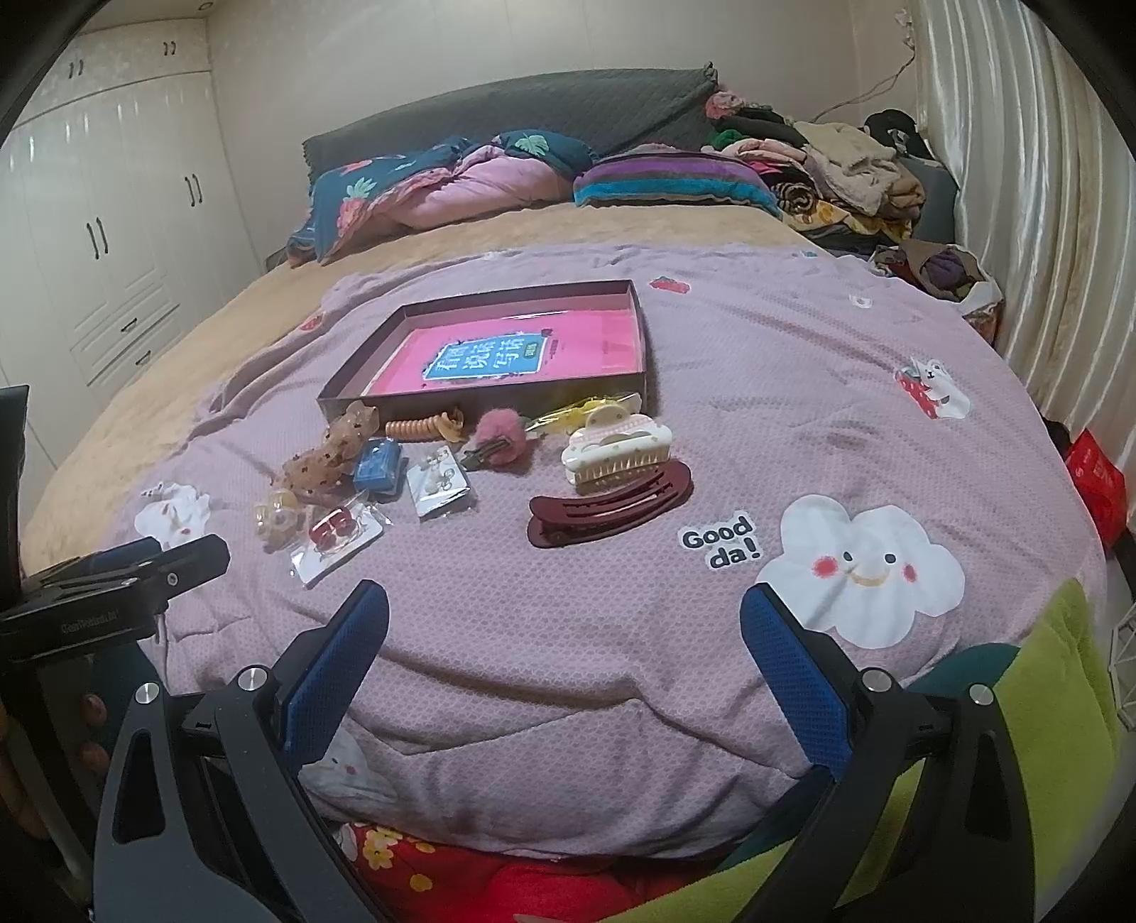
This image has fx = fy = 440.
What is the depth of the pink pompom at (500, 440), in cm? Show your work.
Physical size ≈ 4.0 cm
Edges: (493, 409), (506, 464)
Size in the image = √((506 − 493)² + (464 − 409)²) = 57 px
Depth = focal length × physical size / size in the image = 440 × 4.0 / 57 = 30.9 cm
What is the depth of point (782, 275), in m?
0.56
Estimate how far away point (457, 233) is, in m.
1.09
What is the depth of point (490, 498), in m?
0.29
